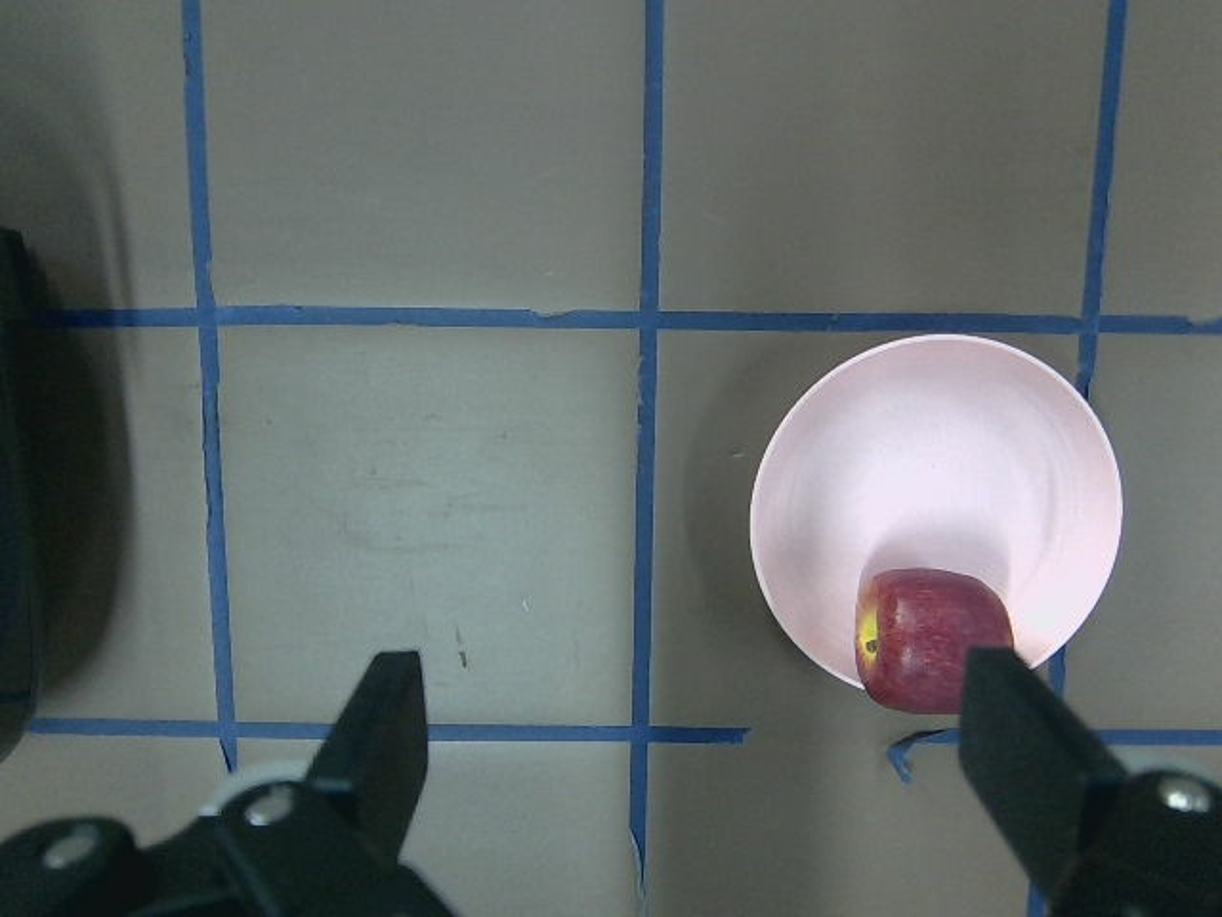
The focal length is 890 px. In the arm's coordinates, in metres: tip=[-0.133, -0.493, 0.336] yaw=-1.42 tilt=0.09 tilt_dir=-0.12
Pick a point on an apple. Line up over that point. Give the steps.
Apple: pixel (923, 616)
Going straight down, the gripper lands at: (647, 453)
Error right in the picture ≈ 0.132 m
Error up in the picture ≈ -0.073 m
Picture right, in the arm's axes = (cos(yaw), sin(yaw)) = (cos(-1.42), sin(-1.42)) = (0.150, -0.989)
Picture up, in the arm's axes = (-sin(yaw), cos(yaw)) = (0.989, 0.150)
Move = error right × picture right + error up × picture up = 0.132 × (0.150, -0.989) + (-0.073) × (0.989, 0.150) = (-0.052, -0.141) m
Goal = tip + move = (-0.133, -0.493) + (-0.052, -0.141) = (-0.185, -0.634) m
Distance to move = √((-0.052)² + (-0.141)²) = 0.150 m
Lined up before moving (within 0.02 m)? 0.150 ≥ 0.02, so no
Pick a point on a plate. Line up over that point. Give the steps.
Plate: pixel (944, 449)
Going straight down, the gripper lands at: (647, 453)
Error right in the picture ≈ 0.163 m
Error up in the picture ≈ 0.001 m
Picture right, in the arm's axes = (cos(yaw), sin(yaw)) = (cos(-1.42), sin(-1.42)) = (0.150, -0.989)
Picture up, in the arm's axes = (-sin(yaw), cos(yaw)) = (0.989, 0.150)
Move = error right × picture right + error up × picture up = 0.163 × (0.150, -0.989) + 0.001 × (0.989, 0.150) = (0.025, -0.161) m
Goal = tip + move = (-0.133, -0.493) + (0.025, -0.161) = (-0.108, -0.654) m
Distance to move = √(0.025² + (-0.161)²) = 0.163 m
Lined up before moving (within 0.02 m)? 0.163 ≥ 0.02, so no
